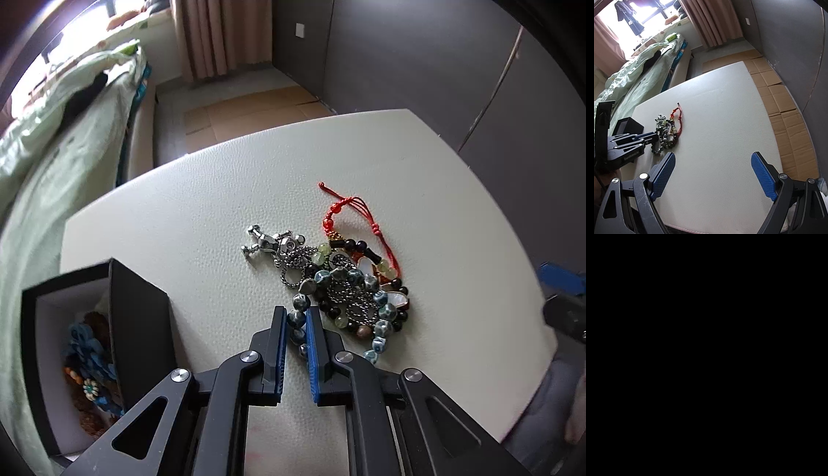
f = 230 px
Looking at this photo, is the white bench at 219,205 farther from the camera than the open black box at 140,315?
Yep

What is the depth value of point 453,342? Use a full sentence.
Point 453,342 has a depth from the camera of 12.1 cm.

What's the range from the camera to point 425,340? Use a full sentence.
In this image, the depth of point 425,340 is roughly 12.3 cm.

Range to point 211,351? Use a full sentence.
From the lens, point 211,351 is about 11.7 cm away.

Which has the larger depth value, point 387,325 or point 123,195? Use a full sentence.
Between point 387,325 and point 123,195, the greater distance from the camera belongs to point 123,195.

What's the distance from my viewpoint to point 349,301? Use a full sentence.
From the lens, point 349,301 is about 12.6 cm away.

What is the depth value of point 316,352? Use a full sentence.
Point 316,352 is at a depth of 8.1 cm.

